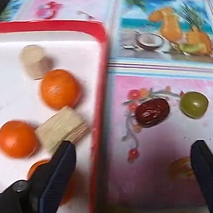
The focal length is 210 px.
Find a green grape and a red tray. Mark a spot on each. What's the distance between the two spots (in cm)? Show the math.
Green grape: pixel (194, 104), depth ≈ 17.9 cm
Red tray: pixel (102, 56), depth ≈ 19.4 cm
Difference in the image plane ≈ 9.4 cm
Depth difference = 19.4 − 17.9 = 1.5 cm
Straight-line distance = √(difference in the image plane² + depth difference²) = √(9.4² + 1.5²) = 9.5 cm
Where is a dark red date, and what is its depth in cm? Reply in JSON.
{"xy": [152, 113], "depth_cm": 17.7}
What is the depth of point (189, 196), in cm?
15.1
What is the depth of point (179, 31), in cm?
25.9
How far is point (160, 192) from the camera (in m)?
0.15
